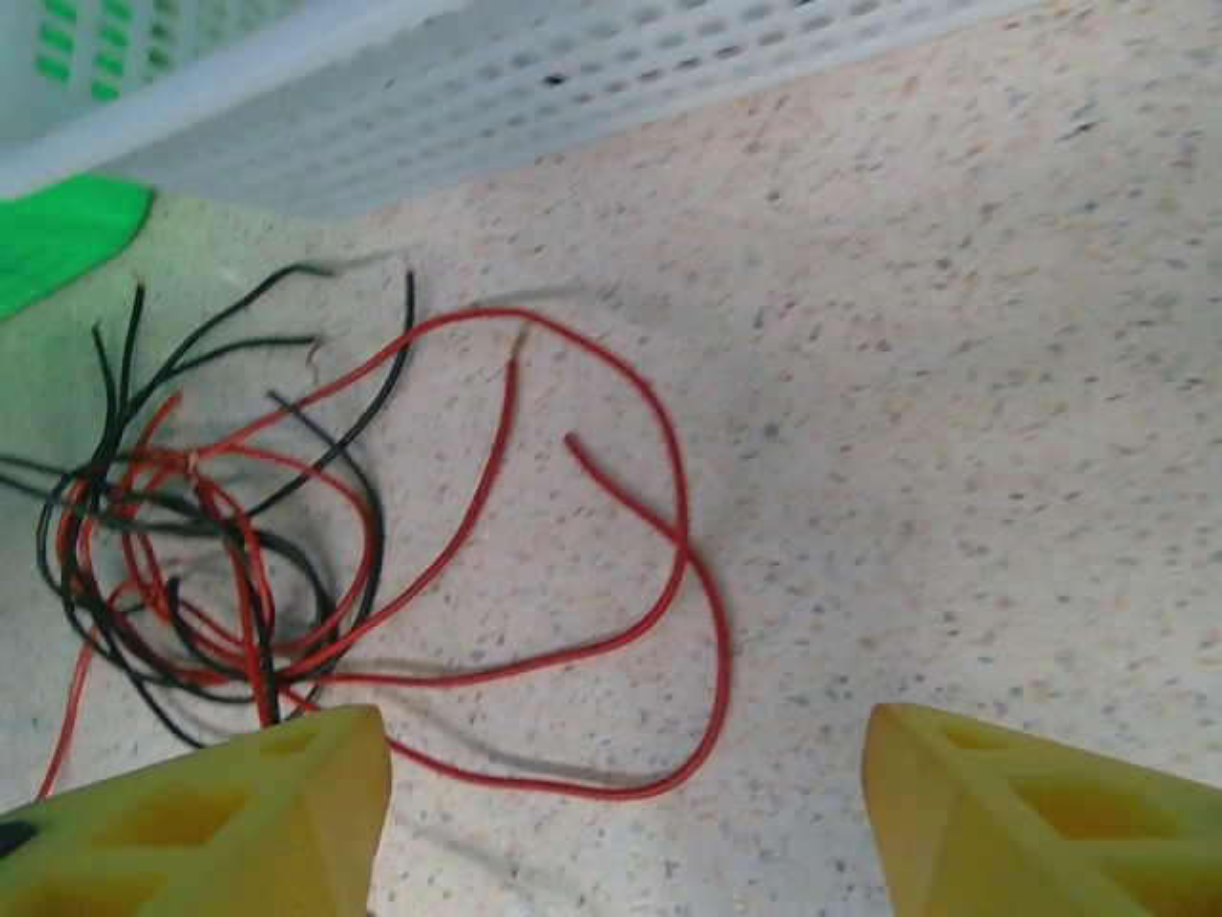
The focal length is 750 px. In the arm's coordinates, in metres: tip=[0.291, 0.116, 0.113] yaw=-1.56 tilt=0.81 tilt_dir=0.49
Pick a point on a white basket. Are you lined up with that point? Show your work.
White basket: at (294, 106)
Where the gripper would land, going straight down: (807, 694)
Gap right in the image ≈ -0.098 m
Gap up in the image ≈ 0.142 m
Image right, in the arm's axes = (cos(yaw), sin(yaw)) = (cos(-1.56), sin(-1.56)) = (0.011, -1.000)
Image up, in the arm's axes = (-sin(yaw), cos(yaw)) = (1.000, 0.011)
Move = gap right × image right + gap up × image up = -0.098 × (0.011, -1.000) + 0.142 × (1.000, 0.011) = (0.141, 0.100) m
Target = tip + move = (0.291, 0.116) + (0.141, 0.100) = (0.432, 0.216) m
Length of the move = √(0.141² + 0.100²) = 0.173 m
Lined up (within 0.02 m)? 0.173 ≥ 0.02, so no
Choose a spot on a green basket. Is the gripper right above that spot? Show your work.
Green basket: at (62, 230)
Where the gripper would land, going straight down: (807, 694)
Gap right in the image ≈ -0.298 m
Gap up in the image ≈ 0.187 m
Image right, in the arm's axes = (cos(yaw), sin(yaw)) = (cos(-1.56), sin(-1.56)) = (0.011, -1.000)
Image up, in the arm's axes = (-sin(yaw), cos(yaw)) = (1.000, 0.011)
Move = gap right × image right + gap up × image up = -0.298 × (0.011, -1.000) + 0.187 × (1.000, 0.011) = (0.184, 0.300) m
Target = tip + move = (0.291, 0.116) + (0.184, 0.300) = (0.475, 0.416) m
Length of the move = √(0.184² + 0.300²) = 0.352 m
Lined up (within 0.02 m)? 0.352 ≥ 0.02, so no
